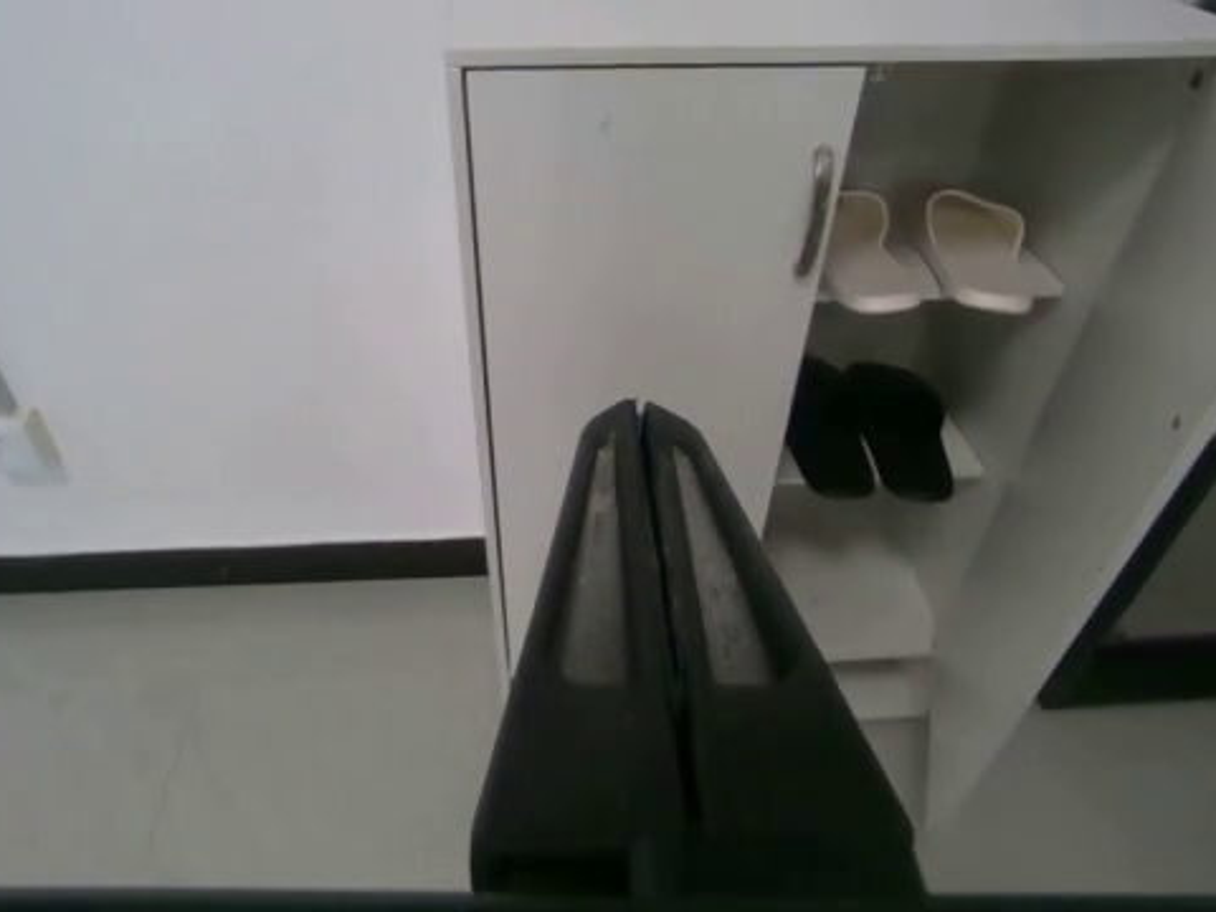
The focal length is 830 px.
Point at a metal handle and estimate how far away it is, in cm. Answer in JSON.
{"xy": [819, 153], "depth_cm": 60.1}
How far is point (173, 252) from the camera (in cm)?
94.5
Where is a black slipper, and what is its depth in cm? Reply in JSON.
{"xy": [898, 409], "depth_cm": 98.5}
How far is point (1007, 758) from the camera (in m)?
1.10
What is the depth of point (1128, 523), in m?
0.71
